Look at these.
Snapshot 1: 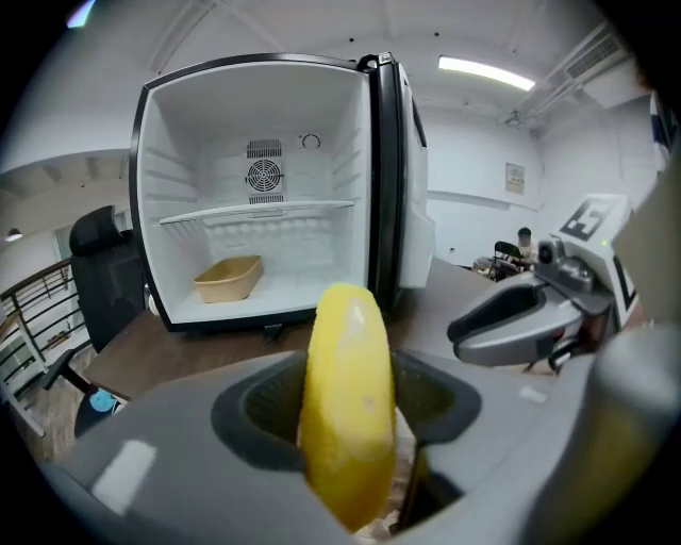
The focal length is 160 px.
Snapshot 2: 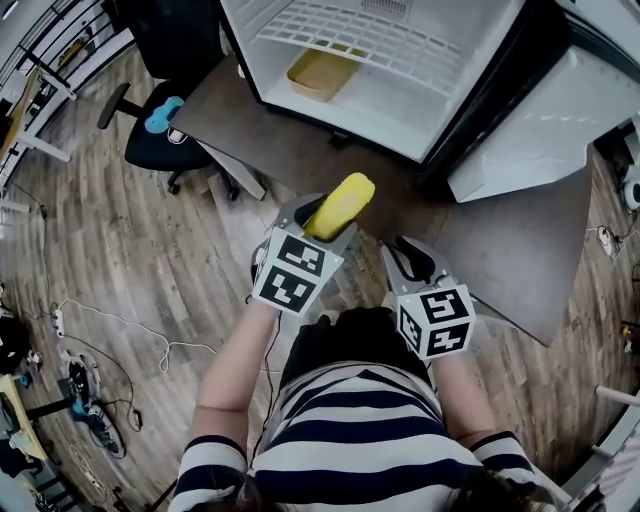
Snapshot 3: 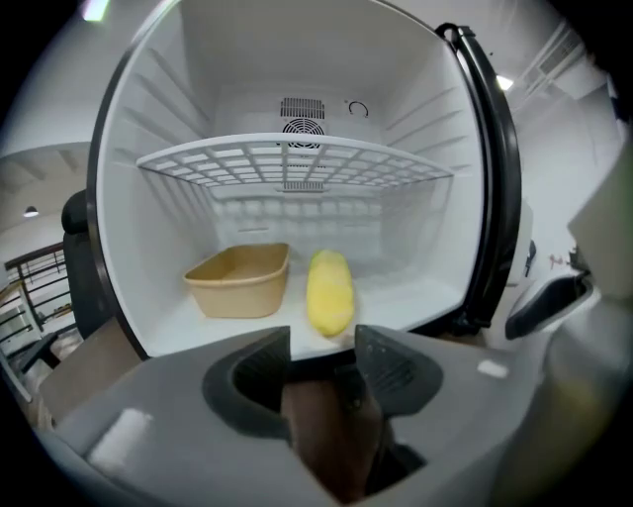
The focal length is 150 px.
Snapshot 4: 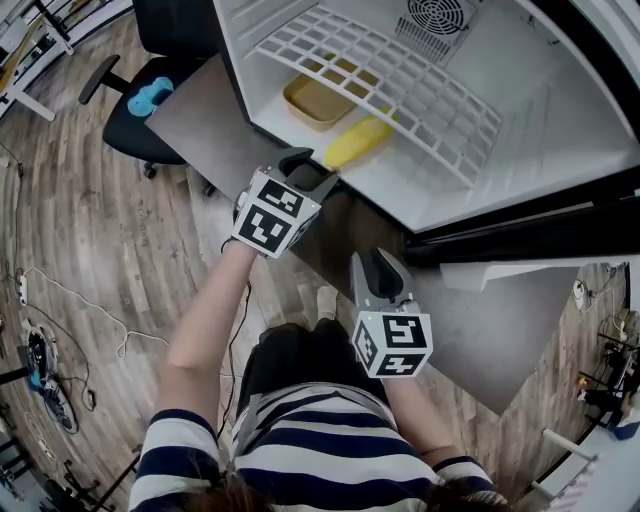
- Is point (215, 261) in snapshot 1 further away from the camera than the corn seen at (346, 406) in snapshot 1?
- yes
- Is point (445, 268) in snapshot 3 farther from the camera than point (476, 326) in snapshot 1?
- yes
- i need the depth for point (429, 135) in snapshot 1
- 2.327 m
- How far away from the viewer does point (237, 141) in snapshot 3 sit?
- 0.091 m
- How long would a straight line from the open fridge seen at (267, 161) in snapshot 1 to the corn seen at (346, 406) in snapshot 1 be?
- 0.488 m
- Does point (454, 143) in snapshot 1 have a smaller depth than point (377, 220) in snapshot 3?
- no
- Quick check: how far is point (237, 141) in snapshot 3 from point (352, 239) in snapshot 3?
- 0.273 m
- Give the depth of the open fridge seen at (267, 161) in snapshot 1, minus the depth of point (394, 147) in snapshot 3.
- 0.091 m
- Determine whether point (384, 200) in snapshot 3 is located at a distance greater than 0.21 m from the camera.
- yes
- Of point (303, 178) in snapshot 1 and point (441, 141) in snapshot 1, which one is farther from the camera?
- point (441, 141) in snapshot 1
